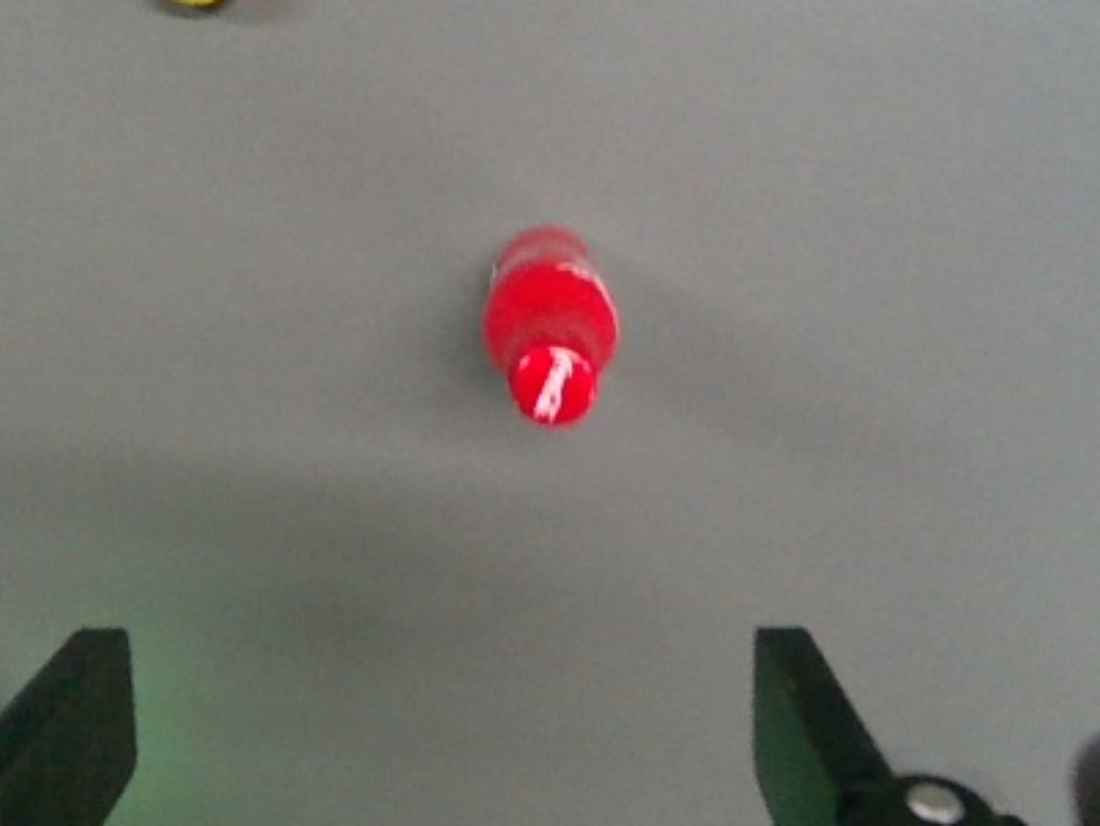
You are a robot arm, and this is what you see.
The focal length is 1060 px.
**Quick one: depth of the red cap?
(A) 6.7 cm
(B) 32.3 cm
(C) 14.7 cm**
B

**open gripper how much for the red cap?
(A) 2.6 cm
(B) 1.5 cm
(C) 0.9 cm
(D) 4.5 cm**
A

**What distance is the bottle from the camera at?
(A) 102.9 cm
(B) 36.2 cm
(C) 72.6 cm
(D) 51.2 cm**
B

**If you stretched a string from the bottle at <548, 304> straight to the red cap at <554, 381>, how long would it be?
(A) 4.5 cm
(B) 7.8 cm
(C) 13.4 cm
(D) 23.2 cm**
A

